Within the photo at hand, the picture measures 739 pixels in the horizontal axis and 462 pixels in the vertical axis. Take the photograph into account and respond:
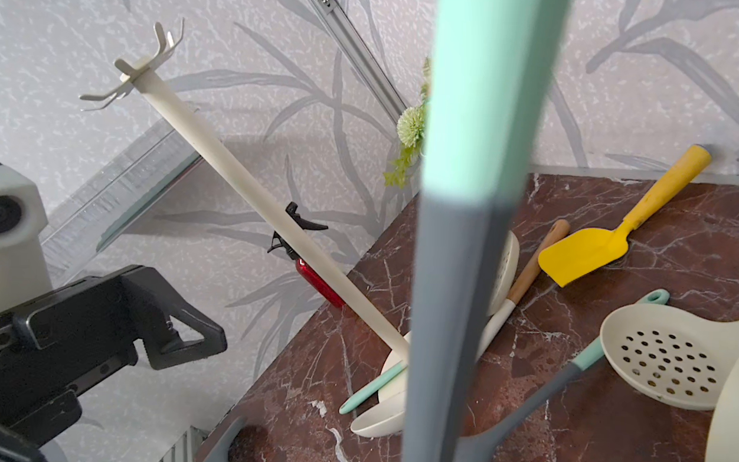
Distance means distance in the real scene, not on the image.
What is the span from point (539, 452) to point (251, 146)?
0.674 m

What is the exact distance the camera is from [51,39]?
2.170 ft

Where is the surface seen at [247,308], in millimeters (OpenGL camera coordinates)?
(-242, -150, -829)

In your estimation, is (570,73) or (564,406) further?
(570,73)

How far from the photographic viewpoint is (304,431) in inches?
22.41

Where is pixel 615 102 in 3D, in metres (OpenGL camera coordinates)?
(0.300, 0.144, -0.463)

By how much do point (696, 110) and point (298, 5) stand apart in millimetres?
663

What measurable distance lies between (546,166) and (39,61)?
0.775m

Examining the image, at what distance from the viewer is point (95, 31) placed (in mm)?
679

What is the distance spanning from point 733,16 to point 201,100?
28.93 inches

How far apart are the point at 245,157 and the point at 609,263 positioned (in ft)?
2.093

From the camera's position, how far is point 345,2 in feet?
2.495

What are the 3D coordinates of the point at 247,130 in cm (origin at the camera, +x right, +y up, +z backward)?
(-21.9, 16.9, -78.1)

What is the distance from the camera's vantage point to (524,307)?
1.481 ft

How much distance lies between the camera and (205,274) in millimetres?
789

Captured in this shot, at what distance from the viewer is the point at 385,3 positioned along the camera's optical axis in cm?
67.5

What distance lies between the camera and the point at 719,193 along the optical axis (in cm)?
37.7

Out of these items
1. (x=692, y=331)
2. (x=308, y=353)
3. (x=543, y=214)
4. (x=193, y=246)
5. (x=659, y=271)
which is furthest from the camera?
(x=193, y=246)

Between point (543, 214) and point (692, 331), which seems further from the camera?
point (543, 214)

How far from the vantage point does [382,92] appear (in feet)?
2.779

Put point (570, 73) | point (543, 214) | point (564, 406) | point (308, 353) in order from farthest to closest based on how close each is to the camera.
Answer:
point (308, 353) > point (543, 214) > point (570, 73) > point (564, 406)

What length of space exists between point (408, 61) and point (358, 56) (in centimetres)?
12.7

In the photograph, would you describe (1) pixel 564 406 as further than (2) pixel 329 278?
No
